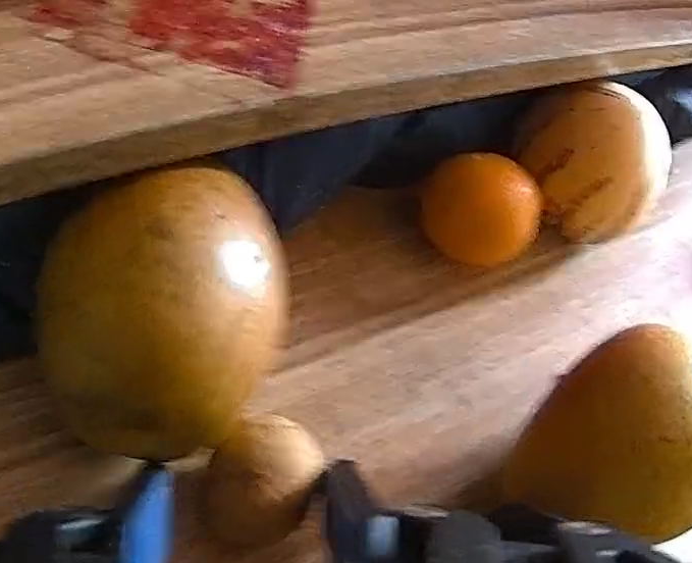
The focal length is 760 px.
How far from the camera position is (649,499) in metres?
0.16

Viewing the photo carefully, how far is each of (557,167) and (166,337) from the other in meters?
0.14

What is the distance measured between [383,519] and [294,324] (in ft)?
0.30

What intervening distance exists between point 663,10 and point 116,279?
0.20 metres

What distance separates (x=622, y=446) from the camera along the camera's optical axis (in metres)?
0.16

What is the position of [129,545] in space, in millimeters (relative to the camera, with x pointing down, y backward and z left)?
(38, -100, 30)

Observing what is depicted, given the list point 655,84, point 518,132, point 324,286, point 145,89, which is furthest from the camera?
point 655,84

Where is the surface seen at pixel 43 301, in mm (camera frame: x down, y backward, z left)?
(4, -138, 58)

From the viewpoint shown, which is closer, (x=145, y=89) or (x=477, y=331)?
(x=145, y=89)

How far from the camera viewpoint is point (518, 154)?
0.24 meters

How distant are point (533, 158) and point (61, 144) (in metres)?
0.15

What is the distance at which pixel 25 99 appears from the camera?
5.07 inches

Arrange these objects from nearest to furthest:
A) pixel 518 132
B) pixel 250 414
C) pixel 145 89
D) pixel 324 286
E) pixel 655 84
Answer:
pixel 145 89
pixel 250 414
pixel 324 286
pixel 518 132
pixel 655 84

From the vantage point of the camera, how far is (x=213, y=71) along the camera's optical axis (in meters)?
0.15

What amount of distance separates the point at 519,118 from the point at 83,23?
0.14 m

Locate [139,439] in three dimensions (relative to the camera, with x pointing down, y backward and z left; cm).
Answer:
(3.1, -14.3, 4.0)

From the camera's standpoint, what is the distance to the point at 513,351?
216mm

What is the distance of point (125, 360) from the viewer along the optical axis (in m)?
0.14

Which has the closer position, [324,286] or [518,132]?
[324,286]

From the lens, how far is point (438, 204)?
212 mm

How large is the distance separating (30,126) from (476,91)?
108 millimetres

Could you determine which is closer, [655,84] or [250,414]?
[250,414]

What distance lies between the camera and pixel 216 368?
0.477 ft
